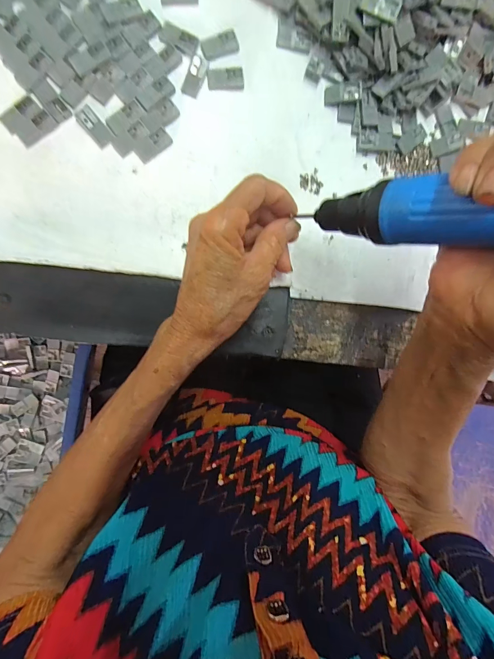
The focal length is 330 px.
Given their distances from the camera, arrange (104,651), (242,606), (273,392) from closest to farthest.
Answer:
(104,651), (242,606), (273,392)

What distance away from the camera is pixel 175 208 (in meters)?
0.259

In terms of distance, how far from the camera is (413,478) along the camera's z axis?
0.247 m

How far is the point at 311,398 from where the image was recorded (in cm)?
38.0

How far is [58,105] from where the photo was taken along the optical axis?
0.241 m

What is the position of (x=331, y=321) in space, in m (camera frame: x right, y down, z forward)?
(0.073, -0.007, 0.287)

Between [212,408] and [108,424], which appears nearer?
[108,424]

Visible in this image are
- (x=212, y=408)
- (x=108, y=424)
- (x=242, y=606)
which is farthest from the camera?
(x=212, y=408)

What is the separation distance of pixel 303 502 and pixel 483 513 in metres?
1.045

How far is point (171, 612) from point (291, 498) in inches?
4.17

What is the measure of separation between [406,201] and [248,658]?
0.743 ft

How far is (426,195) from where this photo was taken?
0.149m

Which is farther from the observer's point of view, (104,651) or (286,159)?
(286,159)

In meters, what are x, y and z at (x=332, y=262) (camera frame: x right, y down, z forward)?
(0.070, -0.055, 0.275)

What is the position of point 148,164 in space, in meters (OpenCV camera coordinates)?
(-0.075, -0.125, 0.255)

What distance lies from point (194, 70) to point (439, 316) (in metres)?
0.250

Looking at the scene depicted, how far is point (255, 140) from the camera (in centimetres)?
26.7

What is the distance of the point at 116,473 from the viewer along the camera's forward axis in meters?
0.228

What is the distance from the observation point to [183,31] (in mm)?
251

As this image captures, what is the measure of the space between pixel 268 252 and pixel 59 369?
315mm

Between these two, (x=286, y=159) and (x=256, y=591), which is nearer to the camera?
(x=256, y=591)

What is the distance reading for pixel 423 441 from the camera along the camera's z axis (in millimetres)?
228

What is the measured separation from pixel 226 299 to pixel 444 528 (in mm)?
221
